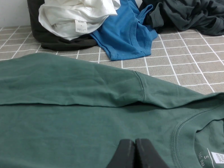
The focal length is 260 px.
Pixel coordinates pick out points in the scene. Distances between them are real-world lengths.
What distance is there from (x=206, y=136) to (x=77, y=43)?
1.189 ft

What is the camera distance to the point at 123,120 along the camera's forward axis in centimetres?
36.9

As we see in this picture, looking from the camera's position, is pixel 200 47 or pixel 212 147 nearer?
pixel 212 147

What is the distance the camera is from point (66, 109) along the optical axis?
403mm

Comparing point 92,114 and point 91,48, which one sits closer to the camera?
point 92,114

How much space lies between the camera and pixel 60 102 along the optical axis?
0.419 meters

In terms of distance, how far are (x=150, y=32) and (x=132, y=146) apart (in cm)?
51.2

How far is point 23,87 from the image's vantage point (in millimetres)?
466

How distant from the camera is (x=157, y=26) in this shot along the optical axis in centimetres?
59.3

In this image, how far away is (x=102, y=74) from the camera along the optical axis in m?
0.455

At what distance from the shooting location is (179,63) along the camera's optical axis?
499 millimetres

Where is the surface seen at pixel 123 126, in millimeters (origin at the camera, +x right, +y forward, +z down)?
(17, 358, 60)

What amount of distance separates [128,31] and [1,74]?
10.91 inches

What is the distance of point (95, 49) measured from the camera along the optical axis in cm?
58.9

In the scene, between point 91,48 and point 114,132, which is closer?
point 114,132

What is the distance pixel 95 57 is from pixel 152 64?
0.126 m

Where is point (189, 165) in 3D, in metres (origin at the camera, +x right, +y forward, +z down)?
(0.089, 0.290, 0.094)
